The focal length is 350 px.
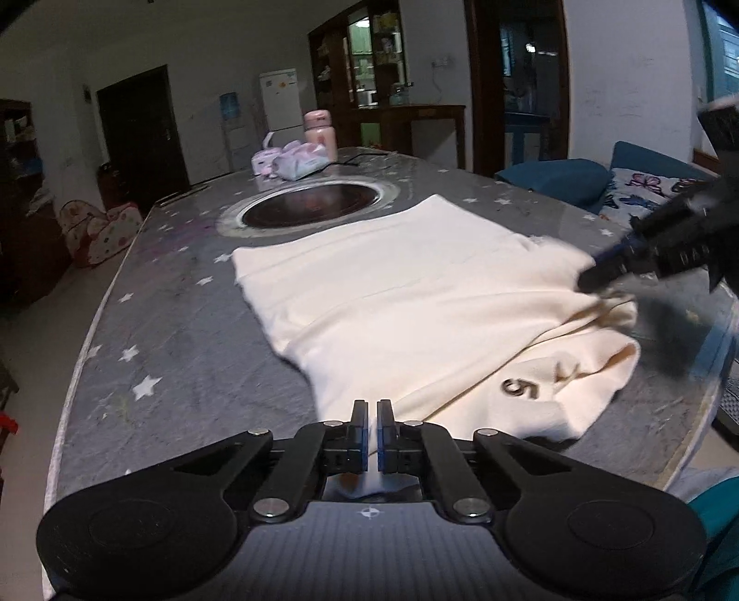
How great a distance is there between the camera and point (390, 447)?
0.099 m

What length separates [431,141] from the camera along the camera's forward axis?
272.4cm

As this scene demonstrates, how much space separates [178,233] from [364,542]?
0.619 metres

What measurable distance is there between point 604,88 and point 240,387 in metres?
2.145

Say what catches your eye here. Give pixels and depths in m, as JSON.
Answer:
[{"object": "pink bottle", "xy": [319, 134], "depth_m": 0.770}, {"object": "tissue pack", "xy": [295, 159], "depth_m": 0.686}, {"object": "grey star-patterned table", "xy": [161, 323], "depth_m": 0.290}, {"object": "round inset hob", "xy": [314, 208], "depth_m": 0.527}, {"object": "cream garment", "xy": [415, 287], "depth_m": 0.250}]

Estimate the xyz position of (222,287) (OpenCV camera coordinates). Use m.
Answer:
(-0.155, -0.039, 0.332)

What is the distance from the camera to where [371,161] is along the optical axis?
0.803 meters

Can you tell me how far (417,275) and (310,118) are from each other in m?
0.692

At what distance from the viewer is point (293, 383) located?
8.43 inches

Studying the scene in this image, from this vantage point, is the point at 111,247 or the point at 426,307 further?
the point at 111,247

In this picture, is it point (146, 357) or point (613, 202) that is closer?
point (146, 357)

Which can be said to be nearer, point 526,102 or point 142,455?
point 142,455

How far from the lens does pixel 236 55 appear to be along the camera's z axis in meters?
3.289

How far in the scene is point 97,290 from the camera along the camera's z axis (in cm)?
204.3

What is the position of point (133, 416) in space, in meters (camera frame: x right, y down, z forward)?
(-0.170, 0.066, 0.196)

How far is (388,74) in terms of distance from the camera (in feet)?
9.404

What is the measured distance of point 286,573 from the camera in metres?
0.043

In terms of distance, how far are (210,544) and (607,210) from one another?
1.625m
